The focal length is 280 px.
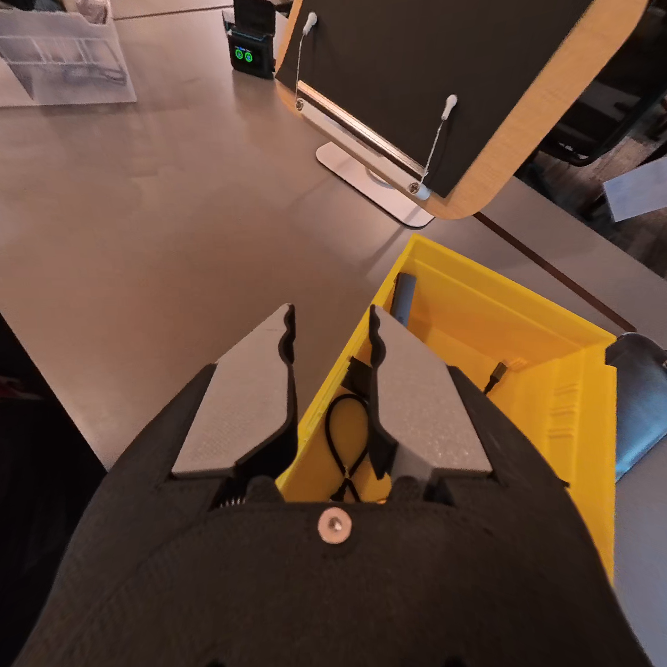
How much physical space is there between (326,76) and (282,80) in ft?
0.220

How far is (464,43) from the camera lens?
0.928ft

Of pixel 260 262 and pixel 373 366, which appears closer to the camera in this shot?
pixel 373 366

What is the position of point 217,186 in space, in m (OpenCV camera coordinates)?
(-0.167, -0.212, 0.404)

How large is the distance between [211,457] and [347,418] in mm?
235

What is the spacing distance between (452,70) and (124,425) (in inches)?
18.92

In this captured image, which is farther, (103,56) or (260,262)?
(103,56)

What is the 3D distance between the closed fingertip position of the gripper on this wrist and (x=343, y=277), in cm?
22.7

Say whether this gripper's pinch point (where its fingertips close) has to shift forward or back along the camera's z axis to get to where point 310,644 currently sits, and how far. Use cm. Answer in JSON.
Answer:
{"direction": "back", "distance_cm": 11.5}

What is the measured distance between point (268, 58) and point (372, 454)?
722 mm

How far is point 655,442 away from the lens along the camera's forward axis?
1.071ft

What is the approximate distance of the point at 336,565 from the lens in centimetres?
4.5

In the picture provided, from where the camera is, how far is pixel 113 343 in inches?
11.22

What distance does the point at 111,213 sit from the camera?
1.157ft

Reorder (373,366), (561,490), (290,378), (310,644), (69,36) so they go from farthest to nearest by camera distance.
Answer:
(69,36)
(373,366)
(290,378)
(561,490)
(310,644)

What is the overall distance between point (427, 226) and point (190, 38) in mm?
627

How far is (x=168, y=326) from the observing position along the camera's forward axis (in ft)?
0.993

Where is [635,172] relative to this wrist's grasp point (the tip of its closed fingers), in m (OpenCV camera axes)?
(1.713, -0.895, 1.432)

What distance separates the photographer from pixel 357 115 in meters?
0.349

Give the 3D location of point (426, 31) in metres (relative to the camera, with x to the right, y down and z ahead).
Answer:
(0.097, -0.318, 0.294)

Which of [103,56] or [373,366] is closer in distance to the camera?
[373,366]

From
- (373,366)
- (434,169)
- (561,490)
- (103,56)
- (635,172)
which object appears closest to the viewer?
(561,490)

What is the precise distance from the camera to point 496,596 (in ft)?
0.138

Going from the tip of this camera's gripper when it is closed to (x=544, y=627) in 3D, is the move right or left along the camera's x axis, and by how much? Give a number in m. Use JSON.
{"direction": "right", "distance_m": 0.030}

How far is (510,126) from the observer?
0.943 ft

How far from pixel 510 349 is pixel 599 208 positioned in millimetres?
2499

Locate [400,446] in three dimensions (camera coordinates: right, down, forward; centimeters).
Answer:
(1.6, 2.7, 6.8)
